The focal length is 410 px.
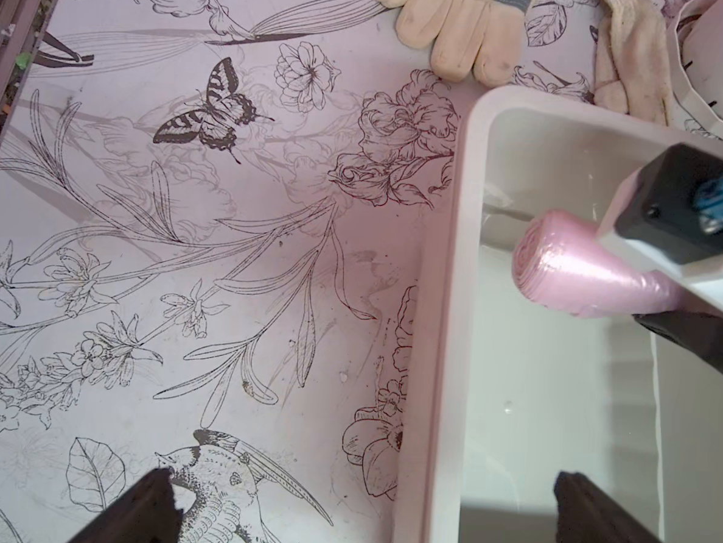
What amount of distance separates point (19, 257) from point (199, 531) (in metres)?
0.209

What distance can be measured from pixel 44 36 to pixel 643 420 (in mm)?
526

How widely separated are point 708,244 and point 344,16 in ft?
1.097

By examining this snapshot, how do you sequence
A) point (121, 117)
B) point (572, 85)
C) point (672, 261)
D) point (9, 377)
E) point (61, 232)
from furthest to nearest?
point (572, 85) > point (121, 117) > point (61, 232) > point (9, 377) > point (672, 261)

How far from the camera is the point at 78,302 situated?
28.2 centimetres

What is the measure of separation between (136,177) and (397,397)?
24.5cm

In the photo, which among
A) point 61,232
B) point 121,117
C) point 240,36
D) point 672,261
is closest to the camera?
point 672,261

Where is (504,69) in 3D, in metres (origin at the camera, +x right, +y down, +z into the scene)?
(0.129, -0.170, 0.362)

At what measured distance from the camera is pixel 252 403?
0.936 ft

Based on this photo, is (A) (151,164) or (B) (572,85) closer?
(A) (151,164)

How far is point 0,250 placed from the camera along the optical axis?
28.2 cm

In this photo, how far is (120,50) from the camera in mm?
324

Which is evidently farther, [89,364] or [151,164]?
[151,164]

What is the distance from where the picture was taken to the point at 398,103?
35.3 cm

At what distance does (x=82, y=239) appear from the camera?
291 millimetres

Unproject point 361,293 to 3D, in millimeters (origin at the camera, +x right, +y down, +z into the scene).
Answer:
(0, 15, 313)

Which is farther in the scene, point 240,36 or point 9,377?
point 240,36

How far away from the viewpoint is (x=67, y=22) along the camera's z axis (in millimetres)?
323

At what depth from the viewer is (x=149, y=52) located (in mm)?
328

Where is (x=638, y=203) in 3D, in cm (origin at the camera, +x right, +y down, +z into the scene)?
(9.8, -2.3, 14.3)

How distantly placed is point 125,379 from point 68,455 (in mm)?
51

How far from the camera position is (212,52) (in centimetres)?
33.6

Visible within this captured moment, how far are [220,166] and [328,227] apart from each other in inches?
3.71
